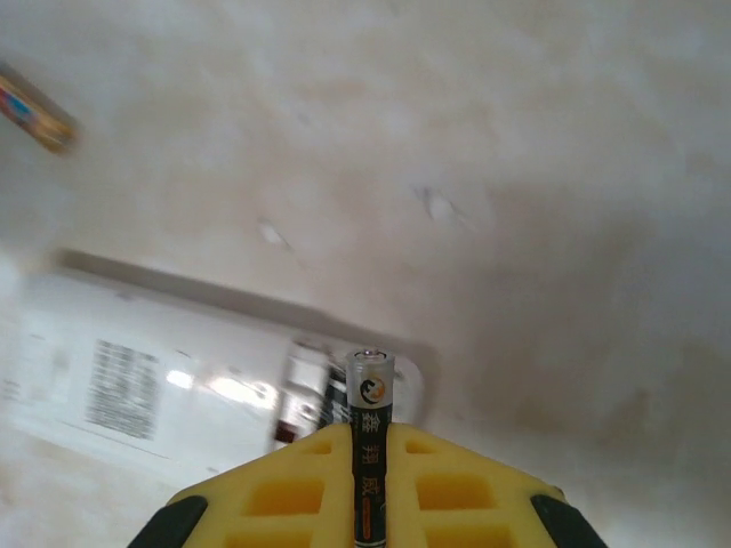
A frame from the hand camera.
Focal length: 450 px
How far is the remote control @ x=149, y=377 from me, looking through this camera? 0.127 metres
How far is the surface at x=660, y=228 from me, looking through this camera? 0.118 metres
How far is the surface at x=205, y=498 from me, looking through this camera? 0.063 metres
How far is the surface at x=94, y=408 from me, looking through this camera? 0.131 metres
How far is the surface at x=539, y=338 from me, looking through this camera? 0.125 metres
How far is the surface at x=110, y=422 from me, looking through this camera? 0.130 metres
